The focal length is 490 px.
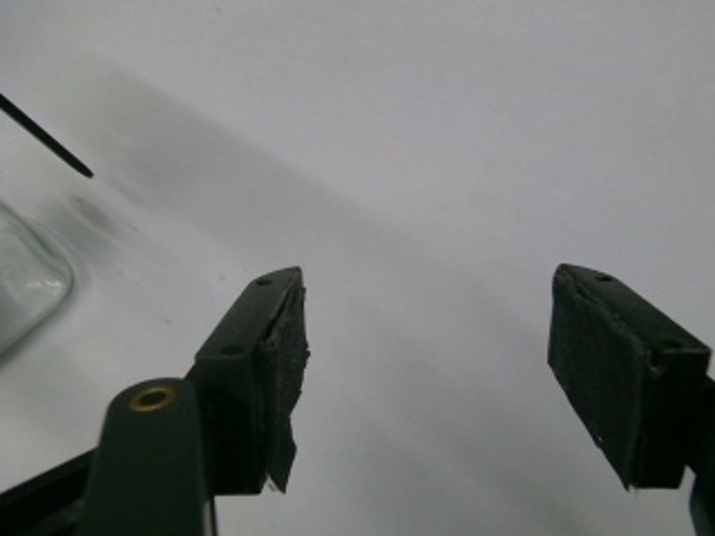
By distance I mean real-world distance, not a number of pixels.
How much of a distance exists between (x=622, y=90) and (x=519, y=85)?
50 millimetres

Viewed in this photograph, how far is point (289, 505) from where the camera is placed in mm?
156

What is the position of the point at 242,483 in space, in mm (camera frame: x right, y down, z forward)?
(-16, 31, 71)

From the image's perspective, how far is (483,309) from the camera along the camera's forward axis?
18.3cm

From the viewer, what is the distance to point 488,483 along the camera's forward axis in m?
0.15

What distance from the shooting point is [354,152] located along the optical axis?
233mm

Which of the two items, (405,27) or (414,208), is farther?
(405,27)

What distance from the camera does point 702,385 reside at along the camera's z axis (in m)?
0.07

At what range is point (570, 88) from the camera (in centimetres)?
23.8

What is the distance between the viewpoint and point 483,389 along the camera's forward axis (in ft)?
0.55

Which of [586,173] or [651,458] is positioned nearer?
[651,458]

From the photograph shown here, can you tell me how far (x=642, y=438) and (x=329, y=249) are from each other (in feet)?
0.49

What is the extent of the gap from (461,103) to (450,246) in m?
0.09

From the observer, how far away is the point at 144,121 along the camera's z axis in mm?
262

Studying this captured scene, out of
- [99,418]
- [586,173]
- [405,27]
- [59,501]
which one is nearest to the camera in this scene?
[59,501]

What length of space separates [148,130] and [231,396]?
22.7 centimetres

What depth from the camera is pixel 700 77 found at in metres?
0.23

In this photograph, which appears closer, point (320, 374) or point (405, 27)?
point (320, 374)

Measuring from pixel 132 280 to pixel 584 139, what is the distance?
0.21 meters

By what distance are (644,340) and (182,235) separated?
0.19m

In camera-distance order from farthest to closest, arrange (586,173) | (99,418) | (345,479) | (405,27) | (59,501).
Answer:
(405,27)
(586,173)
(99,418)
(345,479)
(59,501)

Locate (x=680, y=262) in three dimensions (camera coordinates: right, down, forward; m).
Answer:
(0.127, -0.002, 0.182)

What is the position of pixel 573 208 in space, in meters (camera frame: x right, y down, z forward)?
(0.092, -0.025, 0.201)
